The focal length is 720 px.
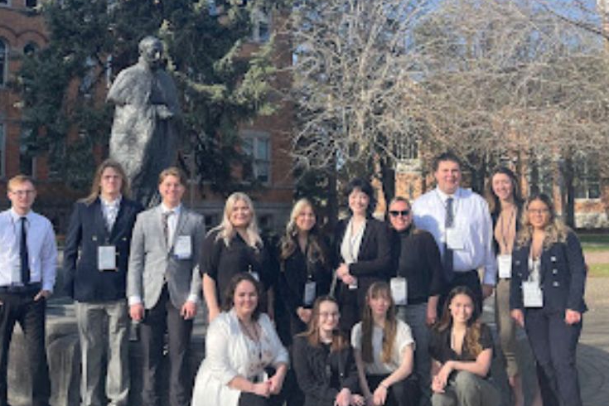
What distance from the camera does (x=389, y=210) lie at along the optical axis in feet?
19.0

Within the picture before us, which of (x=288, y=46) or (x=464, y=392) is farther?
(x=288, y=46)

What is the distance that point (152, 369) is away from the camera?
5394 millimetres

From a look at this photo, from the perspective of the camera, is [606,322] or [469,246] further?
[606,322]

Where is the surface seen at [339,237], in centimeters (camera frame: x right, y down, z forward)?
(27, 27, 566)

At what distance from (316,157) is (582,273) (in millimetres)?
19772

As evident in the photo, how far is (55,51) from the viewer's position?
78.1 feet

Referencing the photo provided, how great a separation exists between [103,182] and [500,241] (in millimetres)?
3273

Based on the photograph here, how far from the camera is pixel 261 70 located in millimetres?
23384

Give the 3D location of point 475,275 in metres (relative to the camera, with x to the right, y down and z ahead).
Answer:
(1.36, 0.58, 5.76)

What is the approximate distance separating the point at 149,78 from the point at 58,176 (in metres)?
18.0

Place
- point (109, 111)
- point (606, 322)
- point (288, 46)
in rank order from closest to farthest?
point (606, 322)
point (109, 111)
point (288, 46)

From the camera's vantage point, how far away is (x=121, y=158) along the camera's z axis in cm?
708

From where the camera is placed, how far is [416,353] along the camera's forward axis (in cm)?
546

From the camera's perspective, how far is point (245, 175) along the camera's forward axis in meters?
25.9

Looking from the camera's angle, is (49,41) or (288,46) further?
(288,46)

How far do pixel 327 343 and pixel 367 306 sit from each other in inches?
15.7

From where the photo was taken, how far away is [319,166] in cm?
2321

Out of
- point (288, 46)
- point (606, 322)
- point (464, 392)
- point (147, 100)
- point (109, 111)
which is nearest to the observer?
point (464, 392)

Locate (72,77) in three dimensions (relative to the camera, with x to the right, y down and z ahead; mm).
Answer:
(-7839, -4240, 23943)

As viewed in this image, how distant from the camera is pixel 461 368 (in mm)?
5128

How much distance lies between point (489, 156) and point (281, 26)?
969cm

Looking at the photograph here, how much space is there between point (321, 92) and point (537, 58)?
924 cm
